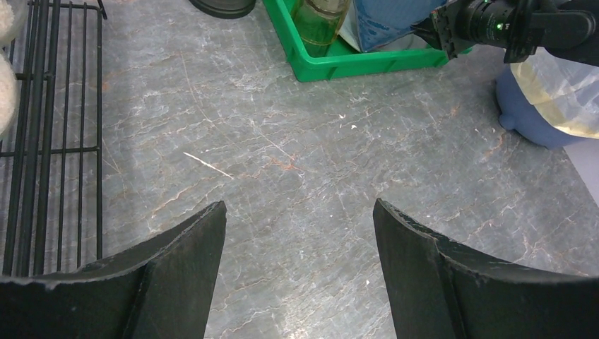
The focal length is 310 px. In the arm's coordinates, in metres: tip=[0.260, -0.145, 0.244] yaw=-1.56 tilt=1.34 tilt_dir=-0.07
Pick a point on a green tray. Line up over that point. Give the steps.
Green tray: pixel (344, 63)
Going straight down, the gripper lands at: (240, 271)
Offset right in the picture ≈ 0.120 m
Offset up in the picture ≈ 0.293 m
Picture right, in the arm's axes = (cos(yaw), sin(yaw)) = (cos(-1.56), sin(-1.56)) = (0.011, -1.000)
Picture up, in the arm's axes = (-sin(yaw), cos(yaw)) = (1.000, 0.011)
Move = offset right * picture right + offset up * picture up = 0.120 * (0.011, -1.000) + 0.293 * (1.000, 0.011) = (0.294, -0.117) m
Target = tip + move = (0.260, -0.145) + (0.294, -0.117) = (0.554, -0.262) m
Distance to move = sqrt(0.294^2 + (-0.117)^2) = 0.316 m
Lined up before the move (within 0.02 m)? 0.316 >= 0.02, so no
